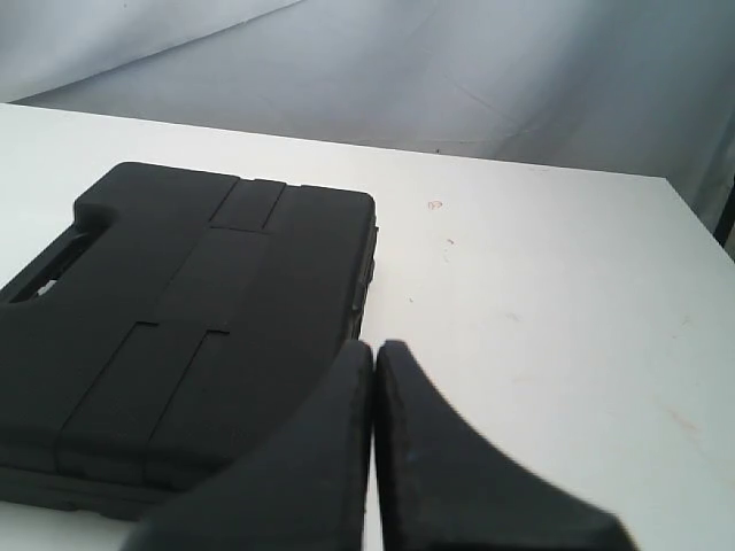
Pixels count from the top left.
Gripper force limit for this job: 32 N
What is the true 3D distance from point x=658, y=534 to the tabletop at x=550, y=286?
21.0 centimeters
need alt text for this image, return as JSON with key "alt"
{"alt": "Wrist camera view of a black hard case on a white tabletop, with a grey sheet behind"}
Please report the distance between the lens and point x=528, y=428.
34.0 centimeters
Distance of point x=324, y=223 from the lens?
40.2 centimeters
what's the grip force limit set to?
The grip force limit is 32 N.
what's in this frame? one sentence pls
A closed black plastic case lies on a white table, with dark gripper fingers poking in from the bottom edge.
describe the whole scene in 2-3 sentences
A white table with a few faint reddish marks fills most of the view, and a black molded case with a handle sits on its left side. Two dark gripper fingers come in at the bottom, close together. Behind the table hangs a plain greyish sheet or covering.
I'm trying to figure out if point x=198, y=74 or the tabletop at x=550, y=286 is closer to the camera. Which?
the tabletop at x=550, y=286
